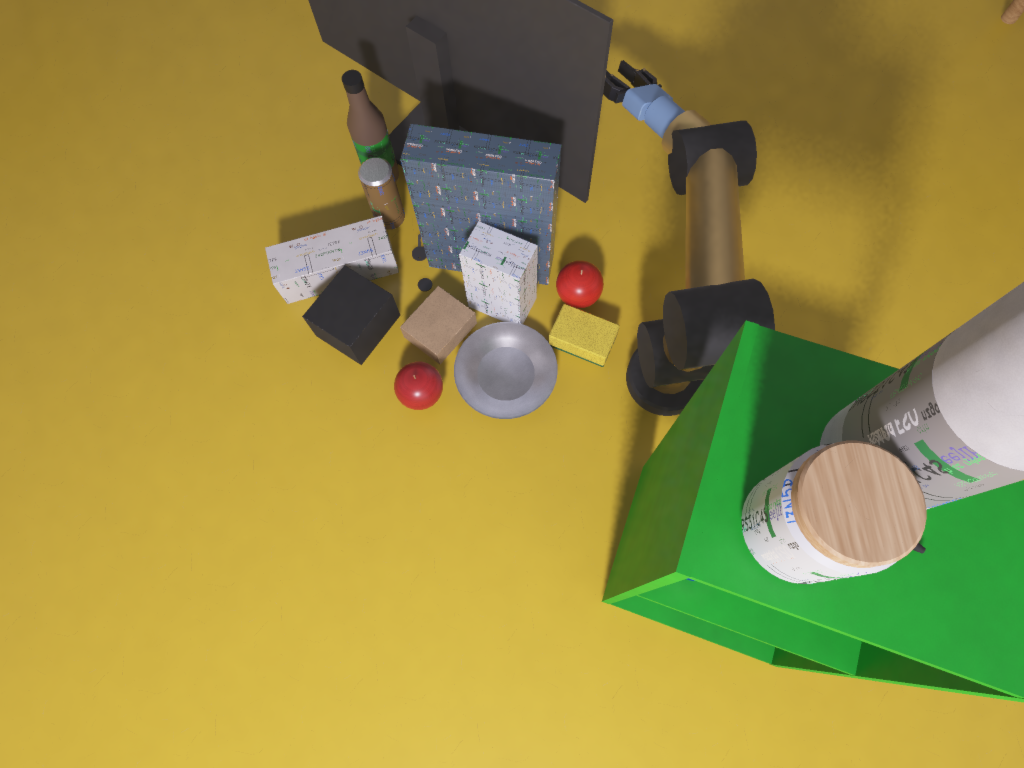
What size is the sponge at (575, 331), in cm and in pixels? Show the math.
Real size ≈ 9.4 cm
Edge pixels: (555, 324), (611, 346)
Apparent size = sqrt((611 - 555)^2 + (346 - 324)^2) = 60 px
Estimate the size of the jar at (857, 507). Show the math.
Real size ≈ 11.7 cm
Edge pixels: (742, 527), (923, 496)
Apparent size = sqrt((923 - 742)^2 + (527 - 496)^2) = 184 px
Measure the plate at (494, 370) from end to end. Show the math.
Real size ≈ 16.2 cm
Edge pixels: (454, 370), (557, 370)
Apparent size = 557 - 454 = 103 px
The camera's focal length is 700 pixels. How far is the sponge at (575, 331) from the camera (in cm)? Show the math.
Depth = focal length * real size / apparent size = 700 * 9.4 / 60 = 109.7 cm
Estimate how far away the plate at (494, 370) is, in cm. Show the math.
Depth = focal length * real size / apparent size = 700 * 16.2 / 103 = 110.1 cm
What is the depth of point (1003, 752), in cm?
92.3
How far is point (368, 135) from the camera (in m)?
1.107
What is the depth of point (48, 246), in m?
1.212
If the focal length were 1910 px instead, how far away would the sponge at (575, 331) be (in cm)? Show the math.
Depth = focal length * real size / apparent size = 1910 * 9.4 / 60 = 299.2 cm
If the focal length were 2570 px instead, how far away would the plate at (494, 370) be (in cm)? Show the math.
Depth = focal length * real size / apparent size = 2570 * 16.2 / 103 = 404.2 cm
